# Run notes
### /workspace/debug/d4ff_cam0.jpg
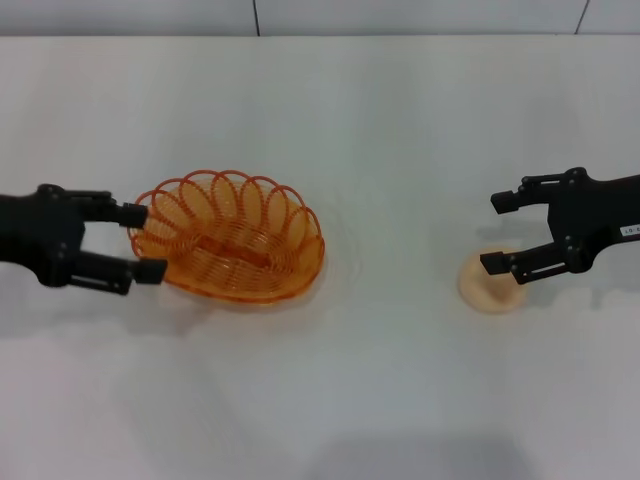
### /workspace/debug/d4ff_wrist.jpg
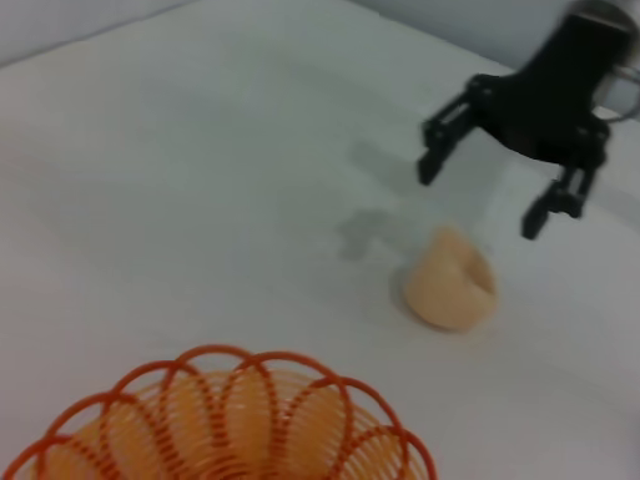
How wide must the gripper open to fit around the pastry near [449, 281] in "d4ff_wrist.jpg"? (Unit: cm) about 5.0 cm
